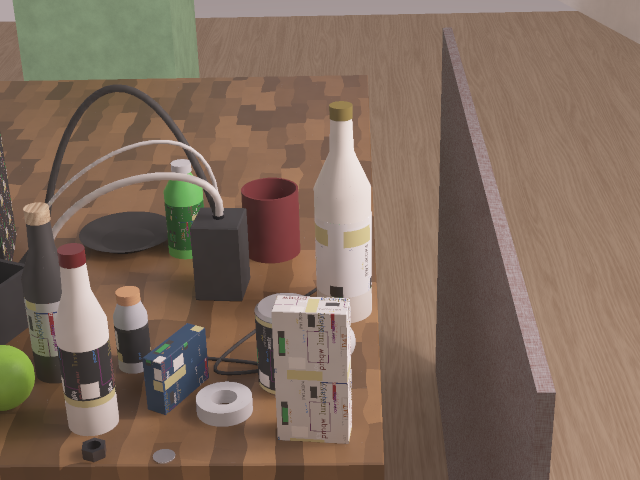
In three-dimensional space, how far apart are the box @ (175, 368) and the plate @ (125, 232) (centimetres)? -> I get 50 cm.
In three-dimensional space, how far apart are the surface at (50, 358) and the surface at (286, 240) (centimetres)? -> I get 43 cm.
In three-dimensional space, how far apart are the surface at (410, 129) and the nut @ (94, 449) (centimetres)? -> I get 323 cm.
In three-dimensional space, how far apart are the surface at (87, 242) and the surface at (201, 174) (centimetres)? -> I get 29 cm.
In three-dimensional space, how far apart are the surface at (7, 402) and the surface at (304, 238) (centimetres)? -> I get 59 cm.
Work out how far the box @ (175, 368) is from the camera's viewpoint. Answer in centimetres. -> Somewhere near 139 cm.
